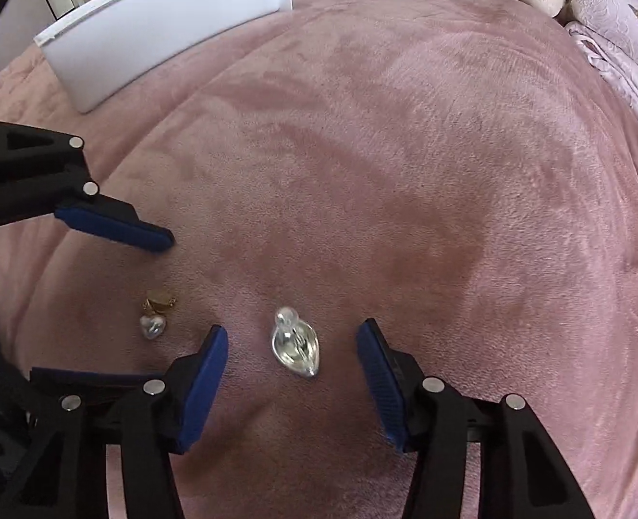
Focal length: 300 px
<question>If I drew a straight line from the spot at pixel (x=376, y=286) to the white box at pixel (x=168, y=19), how long would it be?</question>
<answer>Approx. 30.7 cm.</answer>
<question>Which of the two, the white box at pixel (x=168, y=19) or the spot at pixel (x=321, y=177), is further from the camera?</question>
<answer>The white box at pixel (x=168, y=19).</answer>
<question>depth check: the spot at pixel (x=324, y=169) vs the spot at pixel (x=376, y=286), which is farther</question>
<answer>The spot at pixel (x=324, y=169).</answer>
<question>For this image, determine the depth of the spot at pixel (x=403, y=240).</question>
<answer>Approx. 12.5 cm.</answer>
